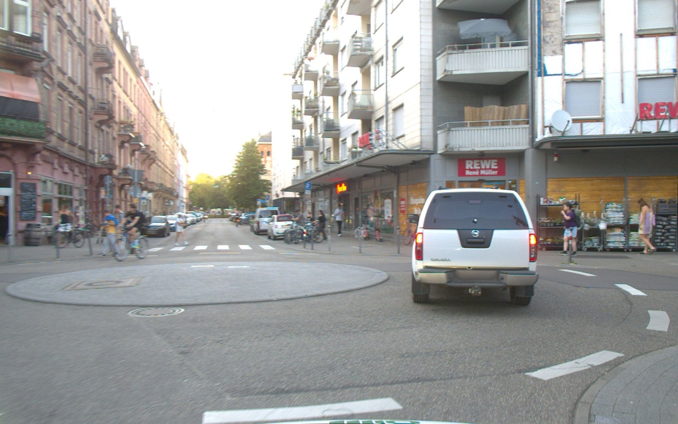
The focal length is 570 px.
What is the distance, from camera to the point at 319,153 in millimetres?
44352

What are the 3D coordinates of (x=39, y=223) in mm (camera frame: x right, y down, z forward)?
(-13983, 651, 26108)

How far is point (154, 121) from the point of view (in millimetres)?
77309

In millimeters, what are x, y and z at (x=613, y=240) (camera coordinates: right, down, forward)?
(9044, 1016, 19194)

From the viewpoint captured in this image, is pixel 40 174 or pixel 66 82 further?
pixel 66 82

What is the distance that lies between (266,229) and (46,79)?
1910cm

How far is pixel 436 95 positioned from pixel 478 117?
2.11 meters

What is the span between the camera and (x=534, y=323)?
24.7 ft

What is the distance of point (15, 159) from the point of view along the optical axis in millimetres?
25339

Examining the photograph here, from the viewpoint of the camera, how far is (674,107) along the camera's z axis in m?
17.9

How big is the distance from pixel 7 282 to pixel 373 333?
31.1 ft

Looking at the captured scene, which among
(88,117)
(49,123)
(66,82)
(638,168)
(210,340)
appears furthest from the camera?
(88,117)

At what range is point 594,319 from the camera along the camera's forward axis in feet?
25.3

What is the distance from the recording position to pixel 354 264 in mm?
15087

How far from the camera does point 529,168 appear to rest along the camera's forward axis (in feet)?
68.3

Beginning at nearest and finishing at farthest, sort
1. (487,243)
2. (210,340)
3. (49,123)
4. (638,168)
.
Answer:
(210,340) → (487,243) → (638,168) → (49,123)

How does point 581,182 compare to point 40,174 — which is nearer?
point 581,182

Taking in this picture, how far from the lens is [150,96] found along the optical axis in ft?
230

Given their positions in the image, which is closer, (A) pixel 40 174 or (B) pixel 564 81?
(B) pixel 564 81

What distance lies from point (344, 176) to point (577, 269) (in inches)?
846

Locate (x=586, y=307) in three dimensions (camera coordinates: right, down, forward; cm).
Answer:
(367, 142, 866)

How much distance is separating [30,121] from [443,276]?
76.5 feet

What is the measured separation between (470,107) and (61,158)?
2183cm
